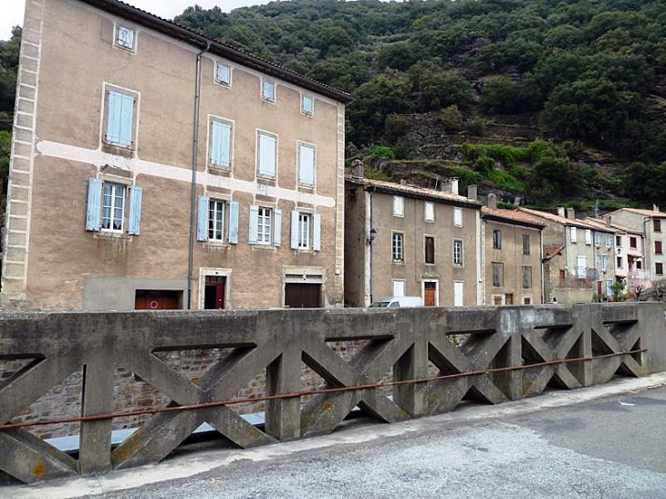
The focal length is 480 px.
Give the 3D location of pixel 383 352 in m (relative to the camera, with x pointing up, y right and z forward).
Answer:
(-1.25, 0.61, 5.82)

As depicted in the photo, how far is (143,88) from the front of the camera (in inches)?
679

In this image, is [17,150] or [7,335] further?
[17,150]

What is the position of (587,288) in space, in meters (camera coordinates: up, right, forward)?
(-3.41, 22.19, 41.84)

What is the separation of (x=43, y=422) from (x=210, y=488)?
1.51 meters

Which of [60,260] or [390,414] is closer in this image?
[390,414]

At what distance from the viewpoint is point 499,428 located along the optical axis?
19.2ft

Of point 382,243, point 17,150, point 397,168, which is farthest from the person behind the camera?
point 397,168

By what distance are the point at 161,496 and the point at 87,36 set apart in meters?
16.7

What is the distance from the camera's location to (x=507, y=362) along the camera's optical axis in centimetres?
714

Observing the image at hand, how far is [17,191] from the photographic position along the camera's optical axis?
1439 cm

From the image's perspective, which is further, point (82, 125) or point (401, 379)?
point (82, 125)

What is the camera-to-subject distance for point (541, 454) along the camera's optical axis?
194 inches

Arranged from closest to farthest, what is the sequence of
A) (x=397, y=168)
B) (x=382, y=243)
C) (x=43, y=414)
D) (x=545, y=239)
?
(x=43, y=414) → (x=382, y=243) → (x=545, y=239) → (x=397, y=168)

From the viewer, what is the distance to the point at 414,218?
27.7 m

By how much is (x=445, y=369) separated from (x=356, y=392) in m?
1.65

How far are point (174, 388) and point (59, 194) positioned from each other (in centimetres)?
1316

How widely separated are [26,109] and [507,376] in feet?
50.7

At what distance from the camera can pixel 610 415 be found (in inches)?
259

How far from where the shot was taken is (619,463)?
4.70 metres

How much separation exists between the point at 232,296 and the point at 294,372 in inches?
560

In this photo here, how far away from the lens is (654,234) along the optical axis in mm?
52688

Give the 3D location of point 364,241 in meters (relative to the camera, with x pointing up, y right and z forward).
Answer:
(0.43, 1.67, 25.47)
